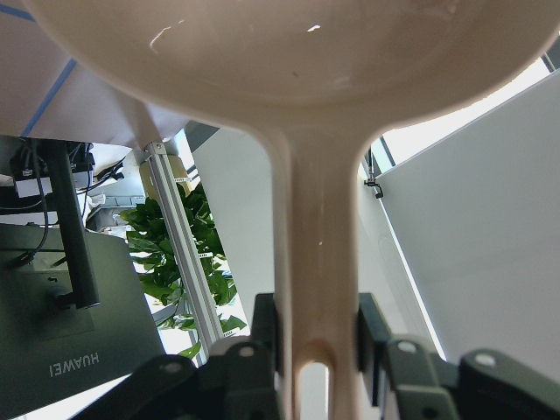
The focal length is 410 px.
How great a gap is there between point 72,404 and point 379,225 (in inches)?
53.02

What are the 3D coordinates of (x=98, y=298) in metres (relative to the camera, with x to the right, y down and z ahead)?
(-0.334, 0.159, 0.723)

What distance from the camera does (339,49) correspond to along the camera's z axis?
0.192 metres

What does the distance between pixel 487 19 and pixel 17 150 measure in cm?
81.5

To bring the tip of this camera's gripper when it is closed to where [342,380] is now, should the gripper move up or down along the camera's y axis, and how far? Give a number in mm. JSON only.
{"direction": "down", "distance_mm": 18}

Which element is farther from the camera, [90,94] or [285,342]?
[90,94]

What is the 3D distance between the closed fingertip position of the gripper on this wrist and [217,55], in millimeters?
121

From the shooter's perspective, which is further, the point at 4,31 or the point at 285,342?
the point at 4,31

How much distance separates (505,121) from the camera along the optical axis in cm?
146.3

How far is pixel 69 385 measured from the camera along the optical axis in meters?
0.664

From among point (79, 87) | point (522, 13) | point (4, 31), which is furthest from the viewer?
point (79, 87)

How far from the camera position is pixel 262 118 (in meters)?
0.155

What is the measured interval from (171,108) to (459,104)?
0.339 feet

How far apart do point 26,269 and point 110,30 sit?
2.190ft

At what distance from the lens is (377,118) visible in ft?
0.498

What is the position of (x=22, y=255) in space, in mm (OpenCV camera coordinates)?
(-453, 78, 697)

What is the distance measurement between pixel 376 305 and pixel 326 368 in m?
0.028

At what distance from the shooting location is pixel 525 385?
0.092 m

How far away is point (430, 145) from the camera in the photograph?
167.7cm

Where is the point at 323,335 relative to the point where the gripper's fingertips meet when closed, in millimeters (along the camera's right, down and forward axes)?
(1, 4, -21)

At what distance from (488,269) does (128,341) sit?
4.214 ft

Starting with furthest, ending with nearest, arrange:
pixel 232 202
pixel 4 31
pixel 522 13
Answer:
pixel 232 202 → pixel 4 31 → pixel 522 13

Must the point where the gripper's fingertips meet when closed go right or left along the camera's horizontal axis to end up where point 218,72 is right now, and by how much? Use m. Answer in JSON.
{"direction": "left", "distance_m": 0.043}

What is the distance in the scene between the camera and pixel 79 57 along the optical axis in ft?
0.452

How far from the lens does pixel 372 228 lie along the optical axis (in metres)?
1.712

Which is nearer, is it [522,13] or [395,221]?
[522,13]

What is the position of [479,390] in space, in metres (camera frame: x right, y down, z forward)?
(0.047, 0.044, 0.100)
